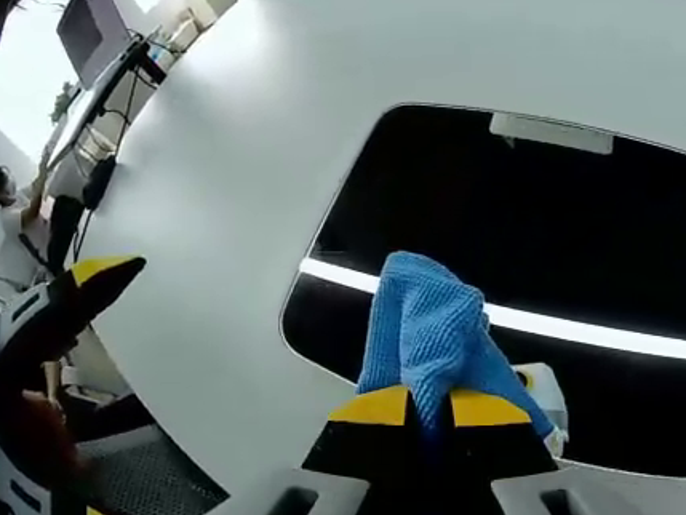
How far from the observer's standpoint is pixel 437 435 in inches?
3.48

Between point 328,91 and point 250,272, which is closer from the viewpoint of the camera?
point 250,272

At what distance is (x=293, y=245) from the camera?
20.1cm

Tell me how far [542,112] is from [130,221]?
41.7 cm

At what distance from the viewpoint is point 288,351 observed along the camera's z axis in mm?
176

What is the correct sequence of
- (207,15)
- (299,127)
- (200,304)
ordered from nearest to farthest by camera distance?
(200,304)
(299,127)
(207,15)

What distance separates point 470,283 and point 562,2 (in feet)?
0.908

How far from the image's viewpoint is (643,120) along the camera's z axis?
123 mm

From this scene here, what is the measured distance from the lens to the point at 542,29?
0.182 meters

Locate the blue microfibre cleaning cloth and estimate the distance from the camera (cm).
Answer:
(432,330), 10.5 cm

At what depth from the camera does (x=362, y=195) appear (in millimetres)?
186

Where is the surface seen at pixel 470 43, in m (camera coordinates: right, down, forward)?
(0.091, -0.164, 0.206)

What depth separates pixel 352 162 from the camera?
0.658ft

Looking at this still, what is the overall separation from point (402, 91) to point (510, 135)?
0.090 m

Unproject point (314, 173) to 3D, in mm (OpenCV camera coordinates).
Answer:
(-20, -55, 218)

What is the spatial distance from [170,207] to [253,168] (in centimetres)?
11.2

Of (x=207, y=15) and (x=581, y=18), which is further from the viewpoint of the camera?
(x=207, y=15)

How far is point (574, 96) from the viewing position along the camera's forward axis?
150 mm
